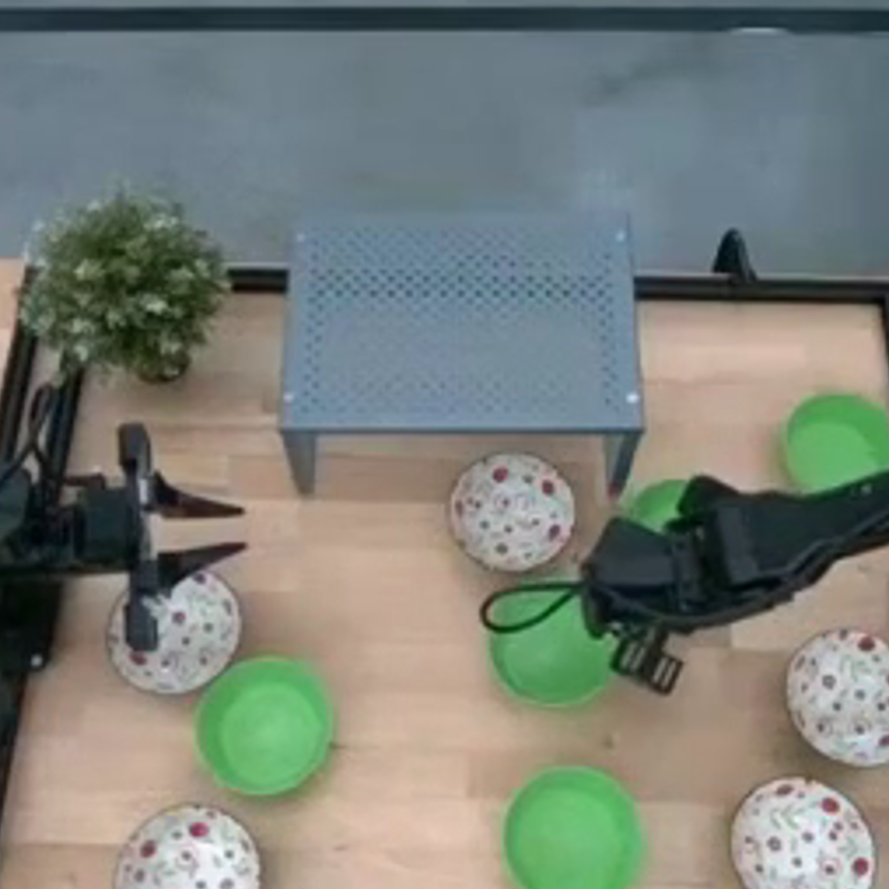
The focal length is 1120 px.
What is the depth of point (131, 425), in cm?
90.8
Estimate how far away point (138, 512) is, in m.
0.92
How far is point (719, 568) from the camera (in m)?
0.78
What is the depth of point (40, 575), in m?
0.89
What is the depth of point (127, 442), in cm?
90.4
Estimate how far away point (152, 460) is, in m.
0.96
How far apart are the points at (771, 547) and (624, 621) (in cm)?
12.9
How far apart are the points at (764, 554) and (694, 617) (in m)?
0.07
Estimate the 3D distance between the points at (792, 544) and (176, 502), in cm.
48.4
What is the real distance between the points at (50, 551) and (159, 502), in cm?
9.1
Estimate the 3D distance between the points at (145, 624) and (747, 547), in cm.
45.8
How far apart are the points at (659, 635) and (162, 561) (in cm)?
41.1
